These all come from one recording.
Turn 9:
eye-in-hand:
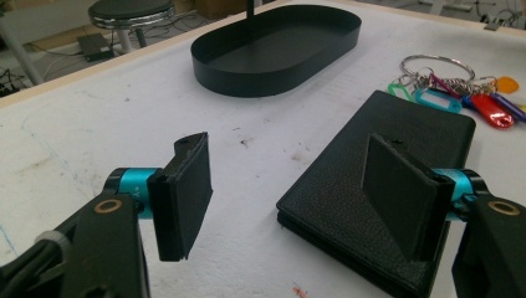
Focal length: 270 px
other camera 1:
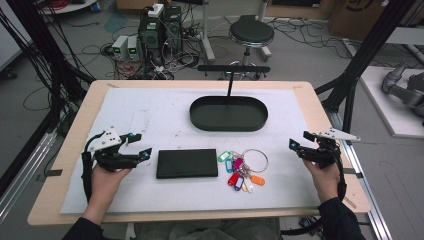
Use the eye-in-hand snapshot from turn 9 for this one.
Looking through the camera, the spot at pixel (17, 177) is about 0.222 m away.
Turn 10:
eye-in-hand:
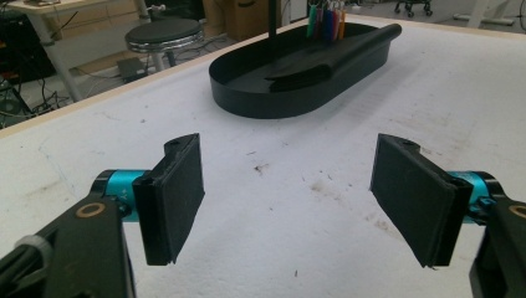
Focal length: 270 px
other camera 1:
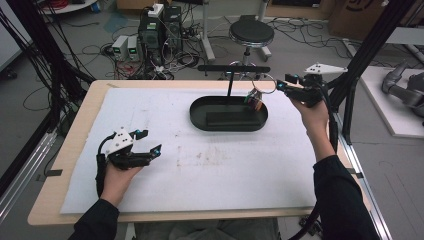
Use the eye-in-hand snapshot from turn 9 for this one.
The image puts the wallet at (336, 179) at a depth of 0.193 m.
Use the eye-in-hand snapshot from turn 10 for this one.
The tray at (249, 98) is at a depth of 0.274 m.
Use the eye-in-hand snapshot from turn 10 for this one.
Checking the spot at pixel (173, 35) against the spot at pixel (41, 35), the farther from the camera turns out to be the spot at pixel (41, 35).
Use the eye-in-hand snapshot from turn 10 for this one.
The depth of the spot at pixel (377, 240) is 0.168 m.
